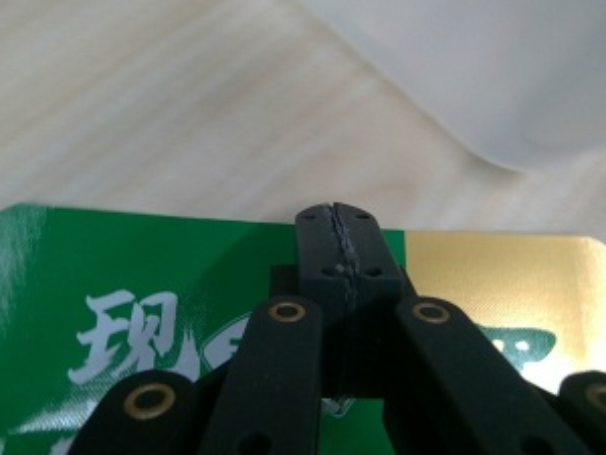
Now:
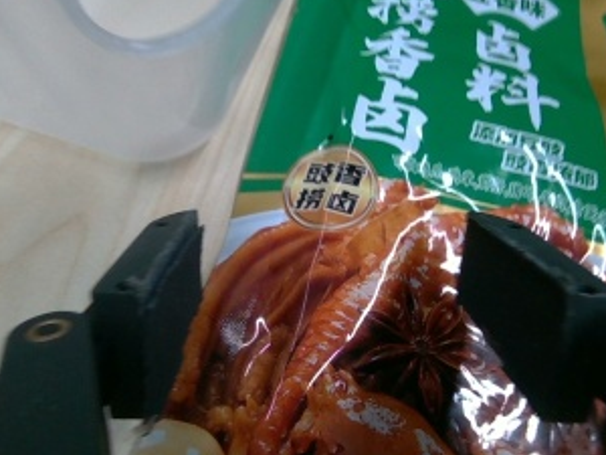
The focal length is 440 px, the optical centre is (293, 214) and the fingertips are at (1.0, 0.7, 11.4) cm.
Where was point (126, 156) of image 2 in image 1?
[466, 141]
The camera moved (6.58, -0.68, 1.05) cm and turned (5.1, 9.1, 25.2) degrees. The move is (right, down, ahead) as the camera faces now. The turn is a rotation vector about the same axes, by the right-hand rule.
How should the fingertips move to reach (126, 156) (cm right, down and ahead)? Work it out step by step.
Same point in image 1: (466, 141)
Lens distortion: small
Corrected for the turn = (466, 141) rotated by (-5.1, -9.1, -25.2) degrees = (354, 134)
Shift in x = 354 - 126 = 228 px
Pixels from centre = 354 - 293 = 61 px
Depth = (focal length · move right - pixels from centre · move ahead) / shift = (440 · 6.58 - 61 · 1.05) / 228 = (2895.2 - 64.05) / 228 = 2831.15 / 228 = 12.4 cm
Right of the camera = (x - centre x) · depth / focal length = (126 - 293) · 12.4 / 440 = -4.7 cm
Down from the camera = (y - centre y) · depth / focal length = (156 - 214) · 12.4 / 440 = -1.6 cm
Offset = (right, down, depth) - fingertips = (-4.7, -1.6, 12.4) - (1.0, 0.7, 11.4) = (-5.7, -2.3, 1.0) cm
Would closing now pinch that exact spot? no
